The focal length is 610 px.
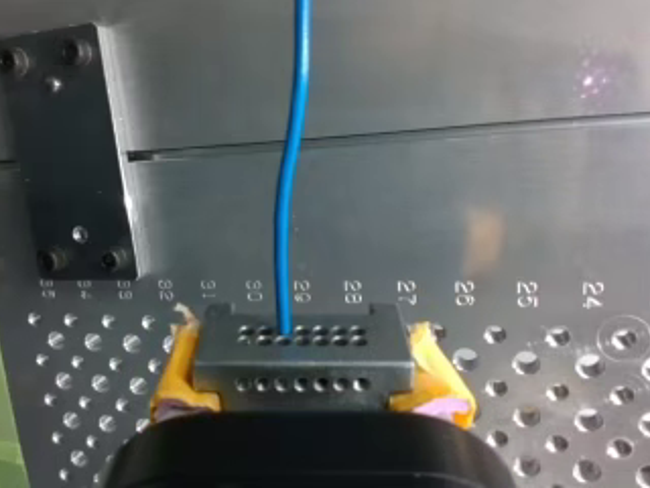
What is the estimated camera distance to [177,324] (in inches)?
9.91

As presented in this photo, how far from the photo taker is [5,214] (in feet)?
0.862

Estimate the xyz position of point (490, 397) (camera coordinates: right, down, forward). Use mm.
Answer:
(59, 55, 222)

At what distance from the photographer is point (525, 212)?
20.4 cm

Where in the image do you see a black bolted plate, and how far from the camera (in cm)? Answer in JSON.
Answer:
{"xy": [66, 153], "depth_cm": 24.3}

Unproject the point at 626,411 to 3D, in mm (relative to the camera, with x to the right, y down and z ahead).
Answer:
(101, 56, 210)

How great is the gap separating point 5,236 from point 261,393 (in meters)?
0.200

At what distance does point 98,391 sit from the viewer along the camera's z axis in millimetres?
272

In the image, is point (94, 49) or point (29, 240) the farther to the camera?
point (29, 240)

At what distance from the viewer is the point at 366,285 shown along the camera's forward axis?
225 millimetres

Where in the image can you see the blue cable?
(289, 173)

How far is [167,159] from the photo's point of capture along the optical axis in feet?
0.773

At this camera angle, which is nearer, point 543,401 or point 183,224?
point 543,401

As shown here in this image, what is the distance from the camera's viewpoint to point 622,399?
0.210 meters

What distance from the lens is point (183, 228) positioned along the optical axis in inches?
9.46

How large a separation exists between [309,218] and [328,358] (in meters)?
0.114

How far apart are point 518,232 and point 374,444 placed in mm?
137

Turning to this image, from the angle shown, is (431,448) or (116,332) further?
(116,332)

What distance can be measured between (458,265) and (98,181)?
14.3cm
